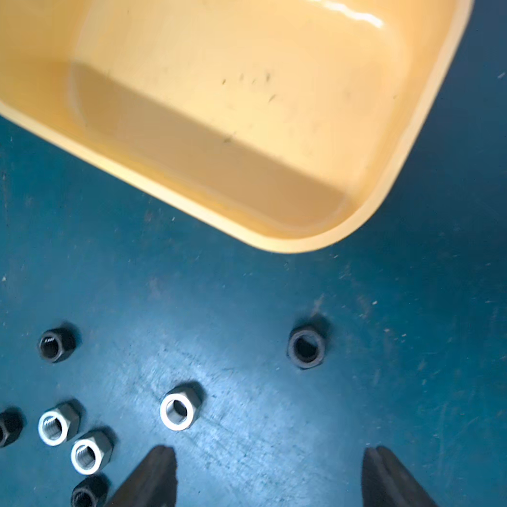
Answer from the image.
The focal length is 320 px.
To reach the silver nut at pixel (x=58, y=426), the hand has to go left.
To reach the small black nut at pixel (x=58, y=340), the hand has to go left.
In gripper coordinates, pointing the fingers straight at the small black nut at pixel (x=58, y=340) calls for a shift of 15 centimeters to the left and 5 centimeters down.
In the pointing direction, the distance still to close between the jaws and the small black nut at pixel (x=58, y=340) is 13 centimeters.
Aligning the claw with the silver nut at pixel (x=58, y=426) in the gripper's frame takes 15 centimeters to the left and 11 centimeters down.
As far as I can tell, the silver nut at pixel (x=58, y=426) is 24 centimeters from the camera.
